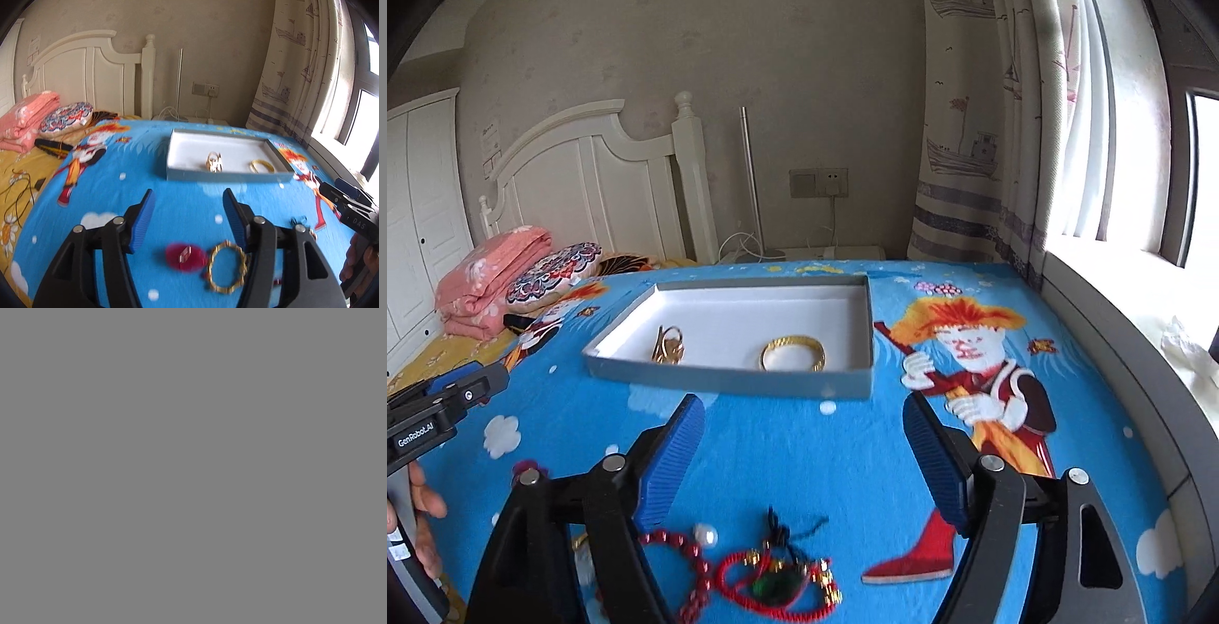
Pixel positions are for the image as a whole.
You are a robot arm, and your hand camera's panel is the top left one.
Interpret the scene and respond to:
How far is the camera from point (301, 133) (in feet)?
1.647

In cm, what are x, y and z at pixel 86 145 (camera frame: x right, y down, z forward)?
(-27.9, -2.4, 32.7)

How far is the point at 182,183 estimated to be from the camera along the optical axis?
271 millimetres

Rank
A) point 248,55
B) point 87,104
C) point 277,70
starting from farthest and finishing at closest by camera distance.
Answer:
point 248,55 → point 87,104 → point 277,70

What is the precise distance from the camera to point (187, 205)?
0.231 m

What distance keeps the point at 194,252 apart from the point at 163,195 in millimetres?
118

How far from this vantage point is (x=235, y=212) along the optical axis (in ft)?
0.277

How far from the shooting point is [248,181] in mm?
281

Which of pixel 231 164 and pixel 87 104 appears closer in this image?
pixel 231 164

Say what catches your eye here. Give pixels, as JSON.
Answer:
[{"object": "knobbly gold bracelet", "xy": [226, 269]}]

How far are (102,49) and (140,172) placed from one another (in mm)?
970

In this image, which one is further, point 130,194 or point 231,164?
point 231,164

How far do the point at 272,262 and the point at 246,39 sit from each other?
1.121 meters

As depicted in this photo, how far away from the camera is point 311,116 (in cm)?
43.5

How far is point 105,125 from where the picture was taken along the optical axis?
0.440 m

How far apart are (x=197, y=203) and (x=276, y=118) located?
2.274 ft

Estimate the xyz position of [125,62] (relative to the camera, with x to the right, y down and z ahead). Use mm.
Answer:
(-412, -589, 746)

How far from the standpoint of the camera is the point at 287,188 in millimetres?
281
